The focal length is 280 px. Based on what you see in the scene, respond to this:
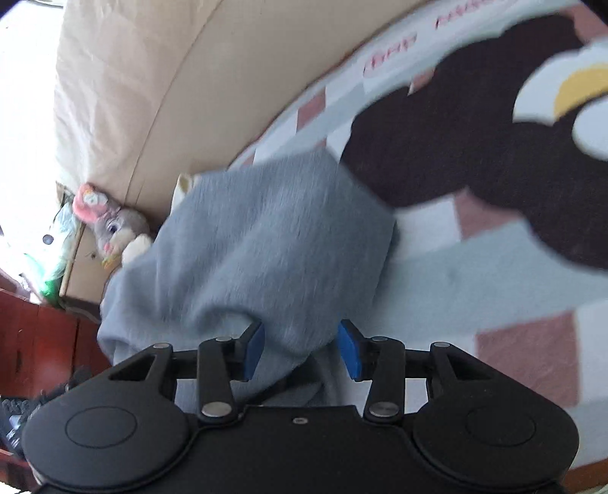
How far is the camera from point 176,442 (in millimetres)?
43

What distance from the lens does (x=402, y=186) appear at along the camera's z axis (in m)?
0.216

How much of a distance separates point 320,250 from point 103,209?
885 mm

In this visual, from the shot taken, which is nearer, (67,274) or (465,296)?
(465,296)

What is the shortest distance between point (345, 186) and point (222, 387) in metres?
0.134

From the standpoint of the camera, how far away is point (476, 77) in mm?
169

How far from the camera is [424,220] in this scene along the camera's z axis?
0.190m

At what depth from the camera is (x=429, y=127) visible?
0.673ft

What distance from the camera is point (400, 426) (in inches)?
2.06

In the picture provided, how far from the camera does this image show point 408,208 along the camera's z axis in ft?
0.676

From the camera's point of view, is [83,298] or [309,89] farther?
[83,298]

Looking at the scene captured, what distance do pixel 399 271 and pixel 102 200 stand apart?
89.7 centimetres

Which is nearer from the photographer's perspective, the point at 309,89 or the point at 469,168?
the point at 469,168

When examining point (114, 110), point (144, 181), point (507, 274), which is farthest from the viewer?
point (144, 181)

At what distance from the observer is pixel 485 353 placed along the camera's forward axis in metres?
0.128

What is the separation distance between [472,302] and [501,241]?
4.2 centimetres

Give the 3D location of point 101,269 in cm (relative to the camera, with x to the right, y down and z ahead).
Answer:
(-77.0, 3.1, 91.0)

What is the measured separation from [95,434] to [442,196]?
0.223 metres

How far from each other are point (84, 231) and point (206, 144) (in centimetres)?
70.9

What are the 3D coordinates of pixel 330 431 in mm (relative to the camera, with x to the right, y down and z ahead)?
(7, 35, 51)

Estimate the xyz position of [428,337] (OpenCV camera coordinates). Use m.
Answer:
(0.084, 0.049, 0.162)

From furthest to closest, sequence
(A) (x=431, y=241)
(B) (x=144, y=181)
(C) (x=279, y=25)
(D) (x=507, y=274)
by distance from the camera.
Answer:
(B) (x=144, y=181) → (C) (x=279, y=25) → (A) (x=431, y=241) → (D) (x=507, y=274)

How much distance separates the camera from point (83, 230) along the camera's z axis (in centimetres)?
86.1
